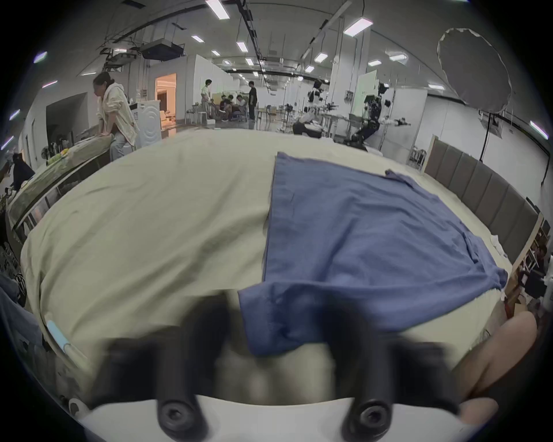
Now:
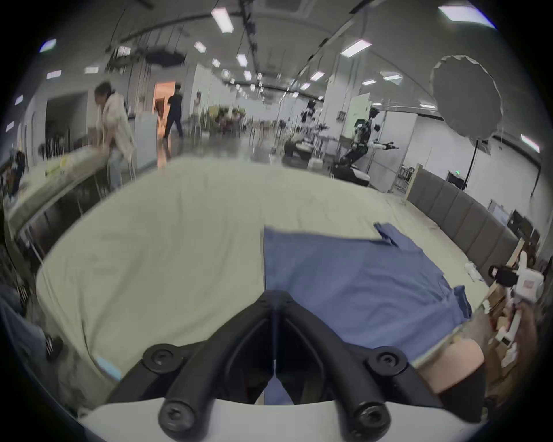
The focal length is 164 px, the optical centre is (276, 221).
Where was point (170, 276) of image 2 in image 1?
[151, 216]
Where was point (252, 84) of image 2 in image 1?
[255, 70]
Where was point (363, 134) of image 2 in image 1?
[374, 110]
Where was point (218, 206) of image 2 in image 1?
[224, 155]
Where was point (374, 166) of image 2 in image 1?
[387, 144]
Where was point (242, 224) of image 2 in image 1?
[252, 167]
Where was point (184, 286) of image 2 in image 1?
[167, 225]
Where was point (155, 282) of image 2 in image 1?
[132, 224]
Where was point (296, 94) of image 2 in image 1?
[301, 78]
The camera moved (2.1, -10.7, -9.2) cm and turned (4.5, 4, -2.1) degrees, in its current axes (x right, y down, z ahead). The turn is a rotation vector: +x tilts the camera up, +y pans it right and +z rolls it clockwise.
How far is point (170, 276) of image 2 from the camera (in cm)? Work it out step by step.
In image 1: (151, 216)
Lens distortion: too large to triangulate
Estimated depth: about 26.5 cm
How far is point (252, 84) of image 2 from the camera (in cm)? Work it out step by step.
In image 1: (255, 70)
Lens distortion: too large to triangulate
Estimated depth: about 563.6 cm
